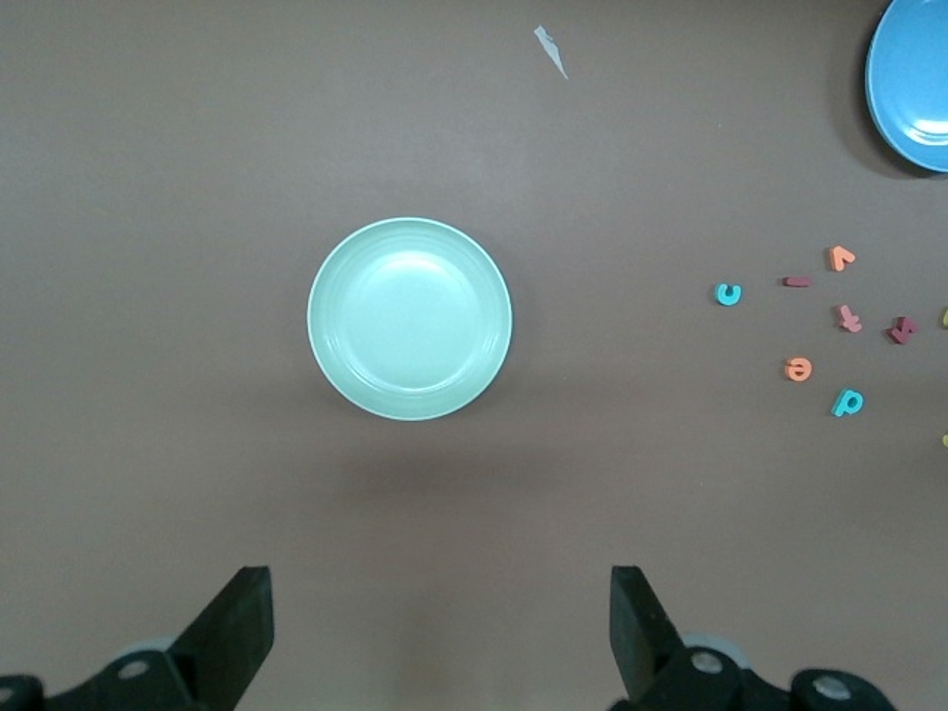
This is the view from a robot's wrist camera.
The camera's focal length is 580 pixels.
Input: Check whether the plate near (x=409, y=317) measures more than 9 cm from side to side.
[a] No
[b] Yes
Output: [b] Yes
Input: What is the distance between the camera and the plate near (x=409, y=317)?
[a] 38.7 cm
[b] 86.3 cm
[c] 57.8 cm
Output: [c] 57.8 cm
